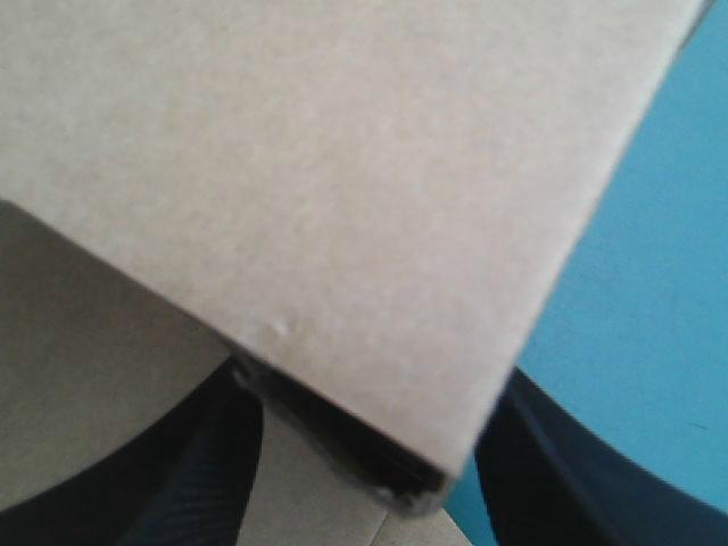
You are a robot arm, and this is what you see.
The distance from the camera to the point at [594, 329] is 9.8 in.
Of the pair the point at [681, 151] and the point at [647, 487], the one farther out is the point at [681, 151].
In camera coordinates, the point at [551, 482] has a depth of 3.1 in.
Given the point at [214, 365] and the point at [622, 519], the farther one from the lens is the point at [214, 365].
